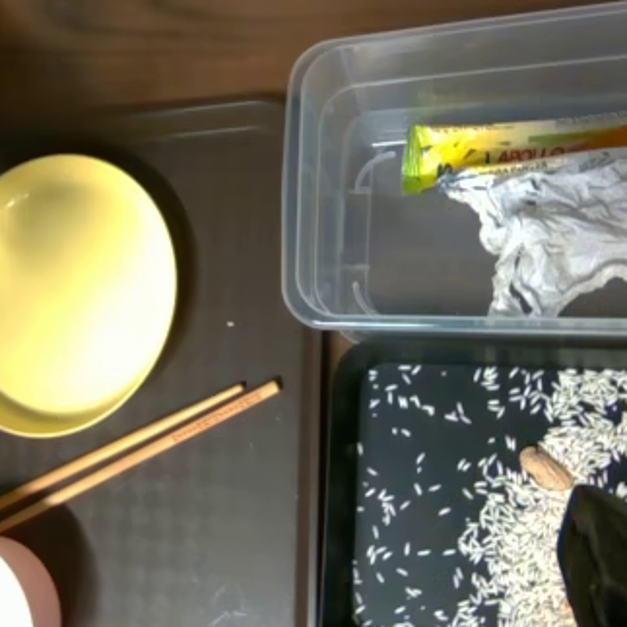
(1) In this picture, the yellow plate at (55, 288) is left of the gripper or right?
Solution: left
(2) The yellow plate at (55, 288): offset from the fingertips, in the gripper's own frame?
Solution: left: 12.8 centimeters, then down: 9.4 centimeters, then forward: 32.1 centimeters
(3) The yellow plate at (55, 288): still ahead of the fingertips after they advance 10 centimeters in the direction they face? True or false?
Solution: true
